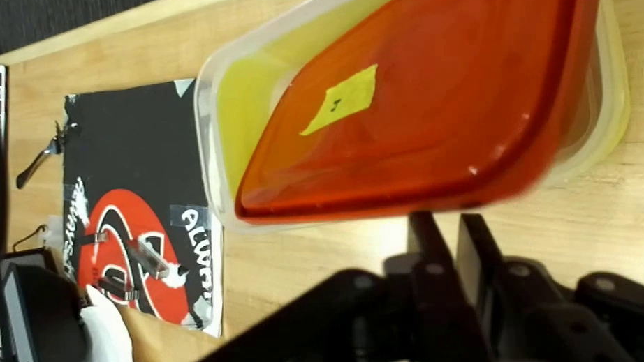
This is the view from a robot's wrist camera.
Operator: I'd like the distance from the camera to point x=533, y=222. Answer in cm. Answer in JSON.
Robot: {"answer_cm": 25.4}
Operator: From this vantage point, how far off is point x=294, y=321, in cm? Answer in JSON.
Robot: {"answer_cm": 10.5}
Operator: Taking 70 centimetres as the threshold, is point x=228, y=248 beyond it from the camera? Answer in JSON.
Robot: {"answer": false}
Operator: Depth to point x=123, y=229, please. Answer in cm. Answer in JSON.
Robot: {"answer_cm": 52.5}
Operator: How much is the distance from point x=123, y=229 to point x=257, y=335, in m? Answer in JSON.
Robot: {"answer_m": 0.462}
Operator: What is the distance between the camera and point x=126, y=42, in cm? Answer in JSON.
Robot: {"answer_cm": 53.0}
